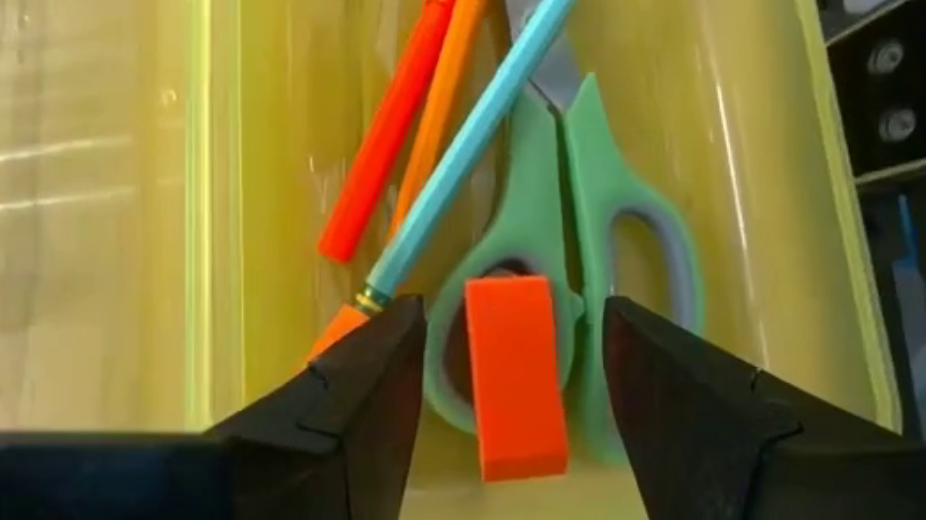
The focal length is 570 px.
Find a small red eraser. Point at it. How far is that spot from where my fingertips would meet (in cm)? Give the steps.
Where the fingertips would meet: at (524, 325), depth ≈ 11.0 cm
Small red eraser: at (517, 378), depth ≈ 10.8 cm
Forward = object depth - fingertip depth = 10.8 - 11.0 = -0.2 cm
Right of the fingertips ≈ -0.1 cm
Down from the fingertips ≈ 1.0 cm
Total distance = √(forward² + right² + down²) = √((-0.2)² + (-0.1)² + 1.0²) = 1.0 cm
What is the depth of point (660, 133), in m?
0.16
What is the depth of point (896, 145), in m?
0.14
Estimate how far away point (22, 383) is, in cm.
13.4
